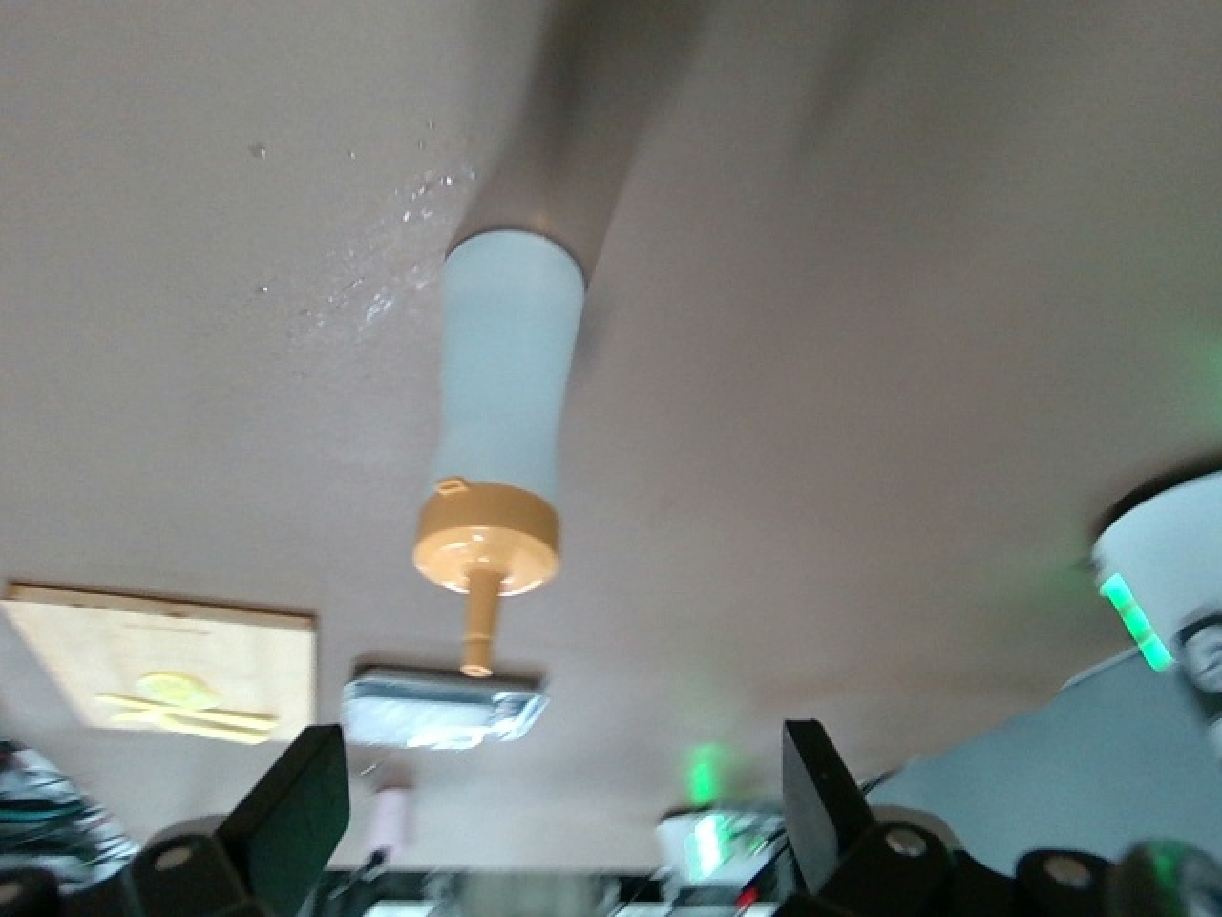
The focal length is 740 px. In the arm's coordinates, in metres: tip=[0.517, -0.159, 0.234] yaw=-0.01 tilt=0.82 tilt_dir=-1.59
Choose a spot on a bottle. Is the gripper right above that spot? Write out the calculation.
Bottle: pixel (503, 383)
Where the gripper would land: (585, 137)
Offset right in the picture ~ -0.033 m
Offset up in the picture ~ -0.051 m
Picture right, in the arm's axes = (cos(yaw), sin(yaw)) = (cos(-0.01), sin(-0.01)) = (1.000, -0.010)
Picture up, in the arm's axes = (-sin(yaw), cos(yaw)) = (0.010, 1.000)
Move = offset right * picture right + offset up * picture up = -0.033 * (1.000, -0.010) + (-0.051) * (0.010, 1.000) = (-0.034, -0.051) m
New position = tip + move = (0.517, -0.159) + (-0.034, -0.051) = (0.483, -0.210) m
Distance to move = sqrt((-0.034)**2 + (-0.051)**2) = 0.061 m
Lined up (within 0.02 m)? 0.061 >= 0.02, so no
